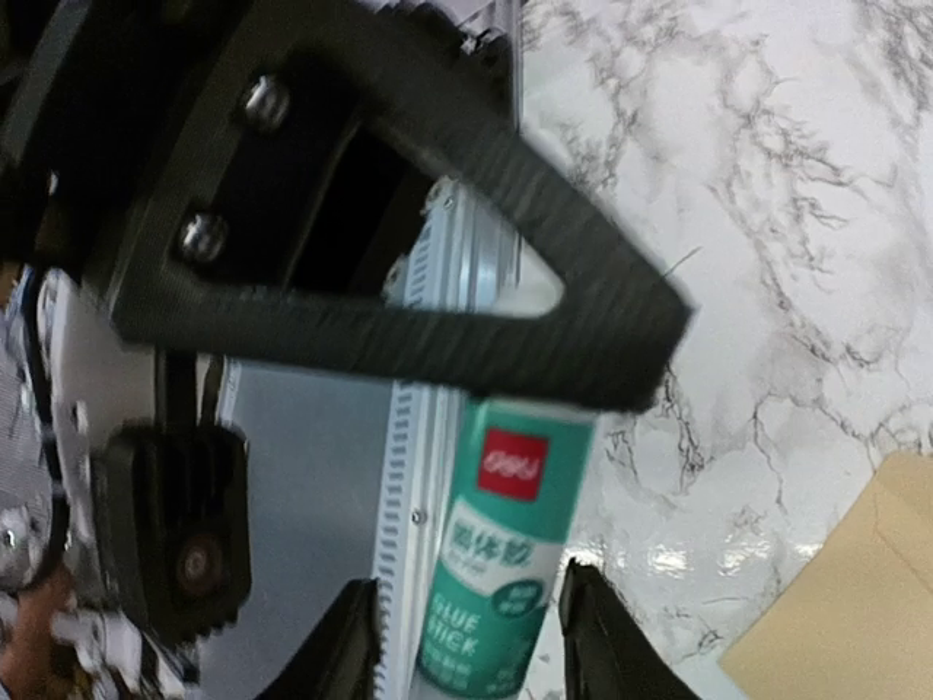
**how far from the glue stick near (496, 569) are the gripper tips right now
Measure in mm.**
33 mm

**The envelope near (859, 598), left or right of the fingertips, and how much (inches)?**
6.9 in to the right

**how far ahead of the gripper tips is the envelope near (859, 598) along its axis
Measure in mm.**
24 mm

